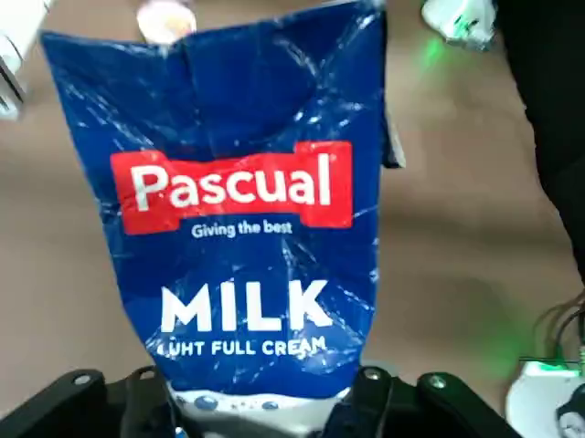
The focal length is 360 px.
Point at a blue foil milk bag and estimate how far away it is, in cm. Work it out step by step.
Position in the image: (232, 145)
Edges: (213, 30), (252, 395)
Apparent size = √((252 - 213)² + (395 - 30)²) = 367 px
Physical size ≈ 8.1 cm
Distance from the camera = focal length × physical size / apparent size = 360 × 8.1 / 367 = 7.9 cm
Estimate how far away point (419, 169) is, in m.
0.78
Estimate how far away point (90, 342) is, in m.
0.52
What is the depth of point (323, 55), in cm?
7.0
